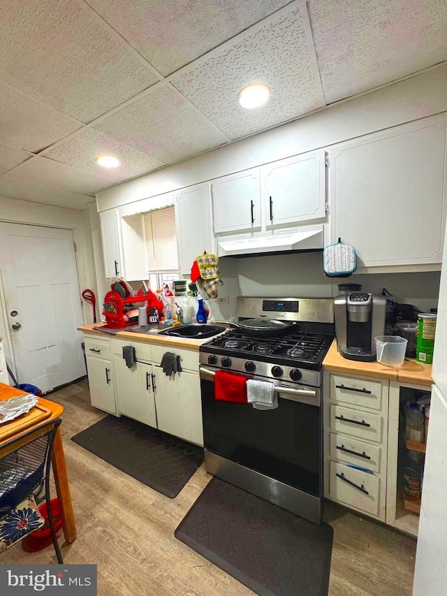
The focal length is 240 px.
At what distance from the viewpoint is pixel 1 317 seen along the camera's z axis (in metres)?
2.73

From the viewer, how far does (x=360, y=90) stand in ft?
4.51

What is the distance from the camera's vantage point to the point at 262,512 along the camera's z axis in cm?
146

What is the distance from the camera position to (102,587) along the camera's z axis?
112 centimetres

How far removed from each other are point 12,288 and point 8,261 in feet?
1.02

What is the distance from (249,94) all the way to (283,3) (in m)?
0.46

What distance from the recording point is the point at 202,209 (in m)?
2.05

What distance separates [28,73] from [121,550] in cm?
240

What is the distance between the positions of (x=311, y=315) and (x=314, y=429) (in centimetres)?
79

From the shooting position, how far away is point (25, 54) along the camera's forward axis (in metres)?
1.04

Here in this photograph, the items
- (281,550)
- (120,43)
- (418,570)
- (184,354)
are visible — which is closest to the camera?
(418,570)

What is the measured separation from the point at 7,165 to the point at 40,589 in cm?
273

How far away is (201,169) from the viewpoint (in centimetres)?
204

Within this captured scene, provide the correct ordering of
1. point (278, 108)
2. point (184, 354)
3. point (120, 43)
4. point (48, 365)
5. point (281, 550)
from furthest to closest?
point (48, 365)
point (184, 354)
point (278, 108)
point (281, 550)
point (120, 43)

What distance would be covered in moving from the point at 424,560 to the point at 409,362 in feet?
2.58

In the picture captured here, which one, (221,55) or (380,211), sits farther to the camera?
(380,211)

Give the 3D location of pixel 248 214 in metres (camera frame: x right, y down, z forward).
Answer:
(0.19, -0.63, 1.84)

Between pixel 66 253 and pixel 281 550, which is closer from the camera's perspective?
pixel 281 550

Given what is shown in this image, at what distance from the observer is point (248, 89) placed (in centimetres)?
132

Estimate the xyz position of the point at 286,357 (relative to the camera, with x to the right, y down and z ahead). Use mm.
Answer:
(358, 340, 1401)

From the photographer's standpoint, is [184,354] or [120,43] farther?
[184,354]

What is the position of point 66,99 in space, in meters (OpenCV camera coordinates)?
(-0.85, -1.07, 1.32)

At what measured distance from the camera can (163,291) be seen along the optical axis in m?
2.73
